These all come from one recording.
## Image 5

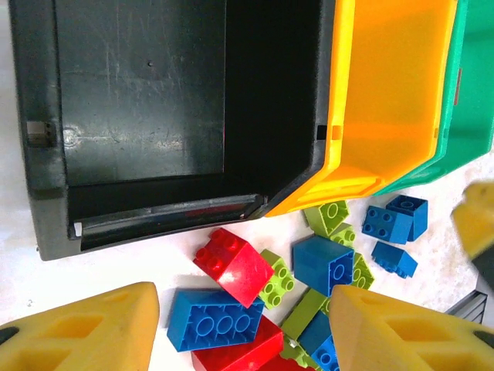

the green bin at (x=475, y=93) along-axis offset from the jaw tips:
23.0 cm.
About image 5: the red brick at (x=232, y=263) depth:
19.0 cm.
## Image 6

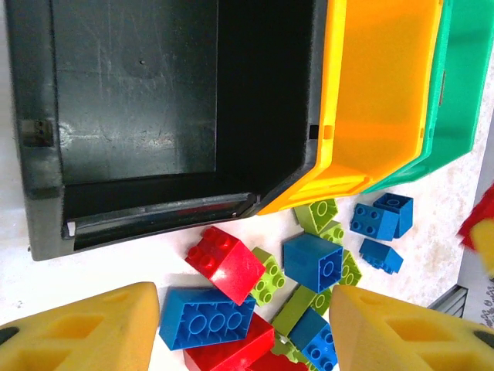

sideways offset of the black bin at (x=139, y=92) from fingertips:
Left 5.8 cm.
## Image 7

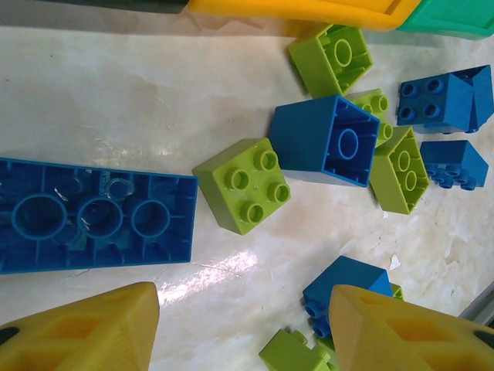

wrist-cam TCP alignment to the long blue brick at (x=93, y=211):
Left 4.9 cm / up 2.2 cm.
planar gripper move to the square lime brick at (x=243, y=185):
Left 0.0 cm / up 1.8 cm.
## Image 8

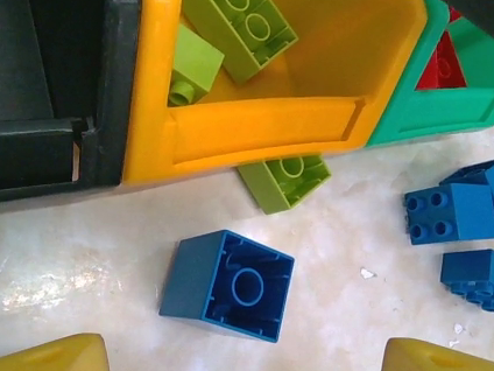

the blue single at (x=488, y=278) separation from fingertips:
21.0 cm.
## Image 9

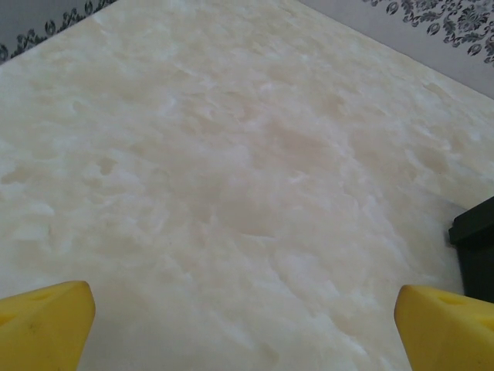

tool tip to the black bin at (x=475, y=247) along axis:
11.3 cm.
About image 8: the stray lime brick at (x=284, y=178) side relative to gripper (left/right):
Right.
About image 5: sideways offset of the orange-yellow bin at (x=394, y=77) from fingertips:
Right 11.3 cm.
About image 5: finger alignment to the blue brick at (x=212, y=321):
Left 2.1 cm / down 9.4 cm.
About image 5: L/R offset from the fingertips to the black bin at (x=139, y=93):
Left 5.8 cm.
